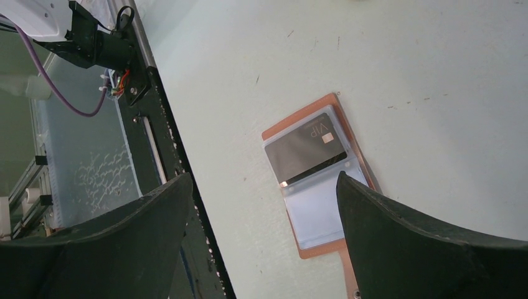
forward gap from the jaw tips along the tool axis to the greyish credit card:
4 inches.
the greyish credit card left-right relation to gripper:
Right.
